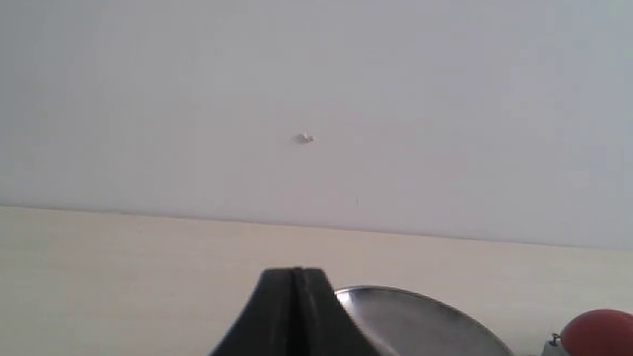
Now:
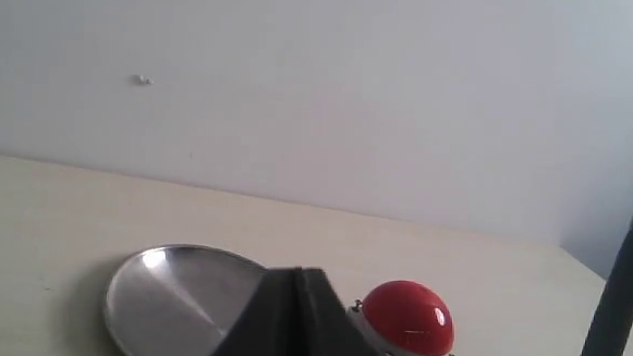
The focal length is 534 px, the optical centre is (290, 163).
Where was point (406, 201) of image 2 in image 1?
[596, 226]
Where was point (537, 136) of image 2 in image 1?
out of view
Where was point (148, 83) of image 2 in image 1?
[312, 140]
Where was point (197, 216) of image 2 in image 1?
[371, 258]
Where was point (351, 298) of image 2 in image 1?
[547, 332]
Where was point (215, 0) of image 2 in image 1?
[363, 54]
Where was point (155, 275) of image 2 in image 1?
hidden
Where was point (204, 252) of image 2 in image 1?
[383, 291]
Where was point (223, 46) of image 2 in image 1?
[376, 94]
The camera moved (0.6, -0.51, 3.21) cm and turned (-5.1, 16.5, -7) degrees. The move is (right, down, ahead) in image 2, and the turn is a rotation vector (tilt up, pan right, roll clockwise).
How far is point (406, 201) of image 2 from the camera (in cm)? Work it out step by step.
Same point in image 1: (596, 226)
Lens distortion: small
With the camera's turn undone = (596, 226) rotated by (5.1, -16.5, 7) degrees = (409, 198)
Parallax in x = 409 - 406 = 3 px, too small to triangulate
Depth by eye ≈ 86.7 cm
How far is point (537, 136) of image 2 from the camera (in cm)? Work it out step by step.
Same point in image 1: out of view, so can't triangulate
Depth by eye ≈ 89.8 cm
